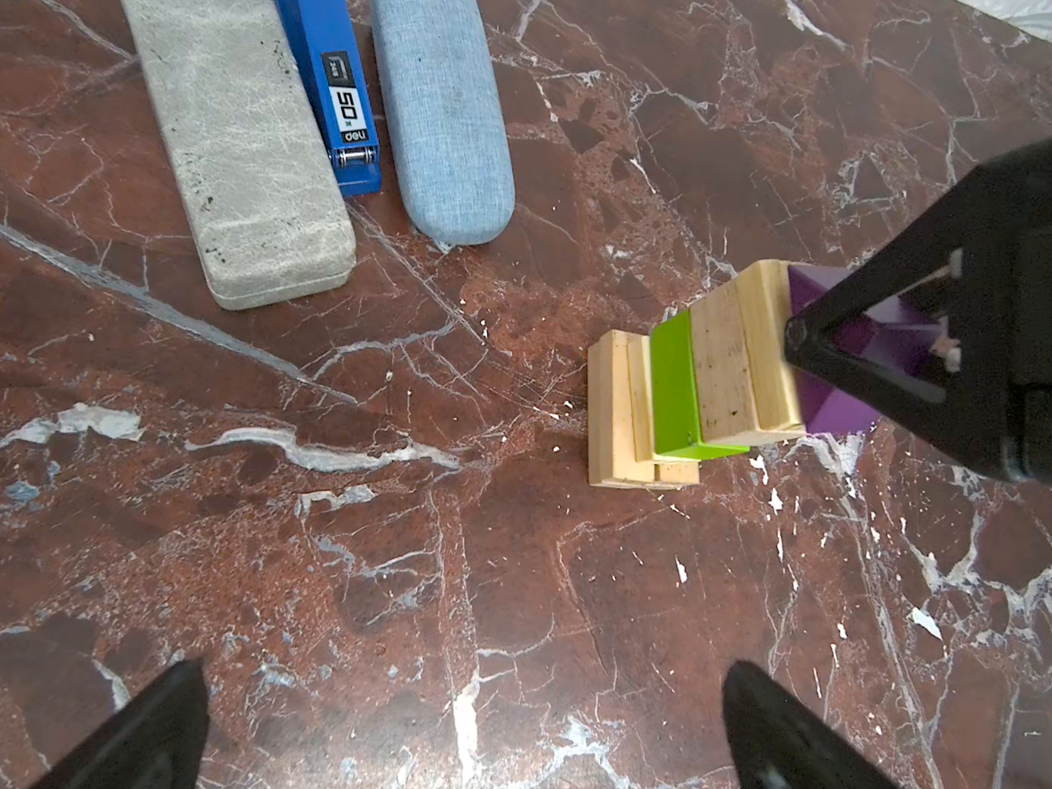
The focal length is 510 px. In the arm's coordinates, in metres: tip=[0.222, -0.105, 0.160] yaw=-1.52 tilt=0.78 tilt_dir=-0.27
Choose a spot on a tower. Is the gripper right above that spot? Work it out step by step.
Tower: at (718, 368)
Spot straight below the gripper: (363, 610)
Error right in the image ≈ 0.131 m
Error up in the image ≈ 0.093 m
Image right, in the arm's axes = (cos(yaw), sin(yaw)) = (cos(-1.52), sin(-1.52)) = (0.051, -0.999)
Image up, in the arm's axes = (-sin(yaw), cos(yaw)) = (0.999, 0.051)
Move = error right × image right + error up × image up = 0.131 × (0.051, -0.999) + 0.093 × (0.999, 0.051) = (0.100, -0.126) m
Goal = tip + move = (0.222, -0.105) + (0.100, -0.126) = (0.322, -0.231) m
Distance to move = √(0.100² + (-0.126)²) = 0.161 m
Lined up (within 0.02 m)? 0.161 ≥ 0.02, so no
